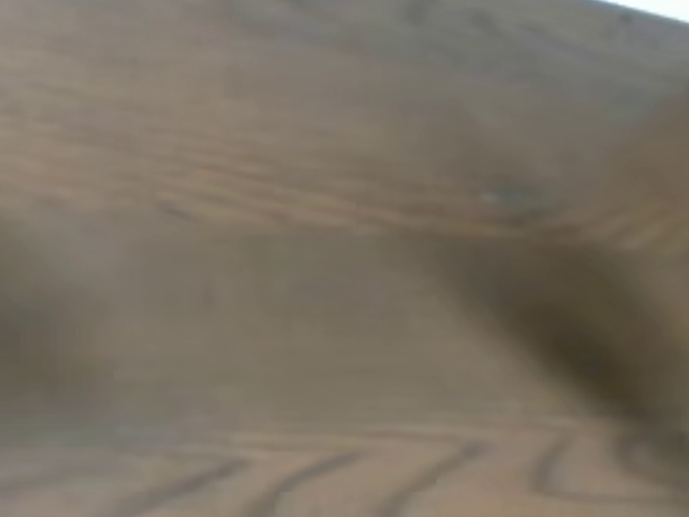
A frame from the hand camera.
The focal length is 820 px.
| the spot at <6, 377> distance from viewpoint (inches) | 19 |
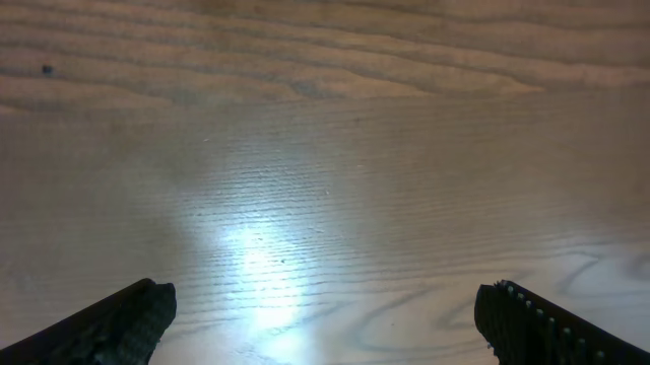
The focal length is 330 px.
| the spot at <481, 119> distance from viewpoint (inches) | 11 |
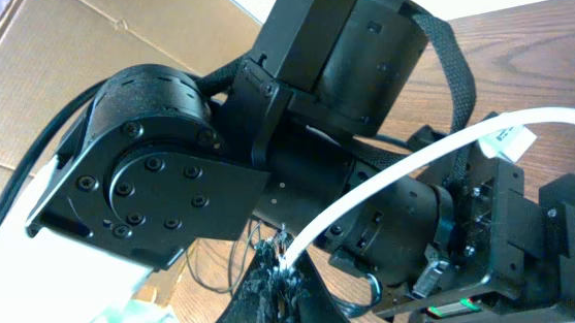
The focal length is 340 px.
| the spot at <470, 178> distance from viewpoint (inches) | 7 |
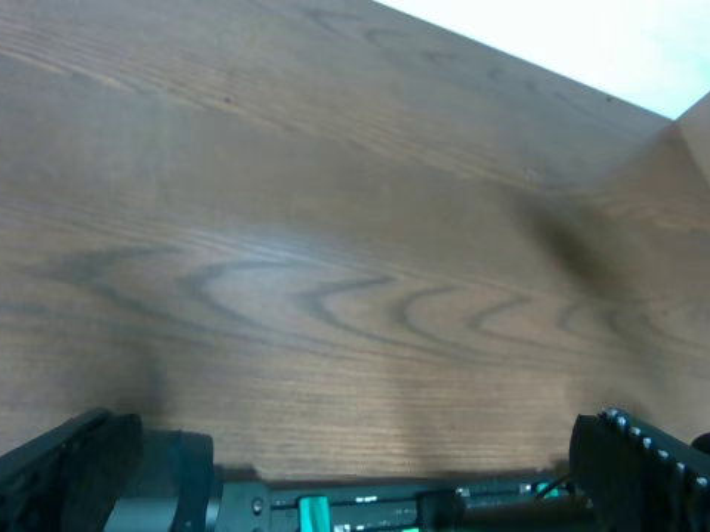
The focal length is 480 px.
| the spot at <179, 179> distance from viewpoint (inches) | 19 |
